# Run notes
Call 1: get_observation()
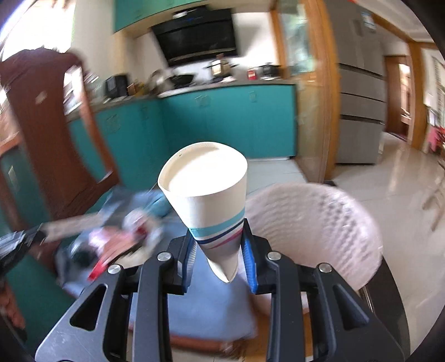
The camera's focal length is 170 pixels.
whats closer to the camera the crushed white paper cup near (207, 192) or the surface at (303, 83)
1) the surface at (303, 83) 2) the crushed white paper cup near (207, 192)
2
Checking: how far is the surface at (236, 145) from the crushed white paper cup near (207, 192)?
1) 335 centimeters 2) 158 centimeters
2
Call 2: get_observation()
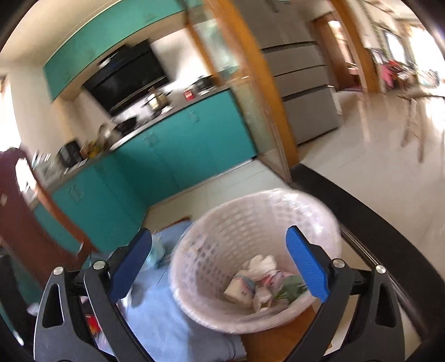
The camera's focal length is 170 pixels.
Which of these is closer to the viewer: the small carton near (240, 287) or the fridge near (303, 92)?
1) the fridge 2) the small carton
2
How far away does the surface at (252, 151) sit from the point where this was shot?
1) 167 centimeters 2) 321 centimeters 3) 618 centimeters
1
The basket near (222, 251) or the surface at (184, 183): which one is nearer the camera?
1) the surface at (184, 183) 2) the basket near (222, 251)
2
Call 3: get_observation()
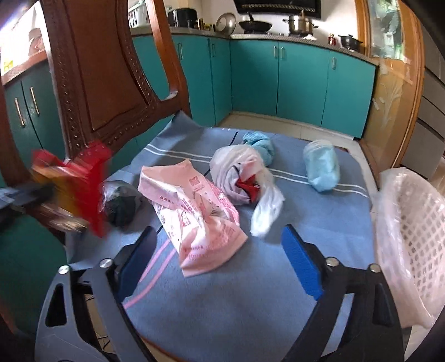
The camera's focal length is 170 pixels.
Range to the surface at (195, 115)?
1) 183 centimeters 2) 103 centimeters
2
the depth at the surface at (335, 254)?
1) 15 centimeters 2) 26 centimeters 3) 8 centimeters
1
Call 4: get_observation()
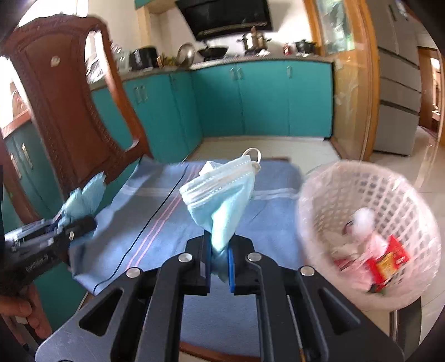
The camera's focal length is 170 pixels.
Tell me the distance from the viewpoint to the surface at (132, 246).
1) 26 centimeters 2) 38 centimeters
1
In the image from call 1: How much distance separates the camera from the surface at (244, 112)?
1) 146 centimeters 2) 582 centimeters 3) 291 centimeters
1
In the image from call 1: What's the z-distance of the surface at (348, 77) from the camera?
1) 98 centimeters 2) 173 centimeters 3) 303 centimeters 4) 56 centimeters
1
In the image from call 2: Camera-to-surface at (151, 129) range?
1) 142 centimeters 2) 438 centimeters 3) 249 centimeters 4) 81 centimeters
1
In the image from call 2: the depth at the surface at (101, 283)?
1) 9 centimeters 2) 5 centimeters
2
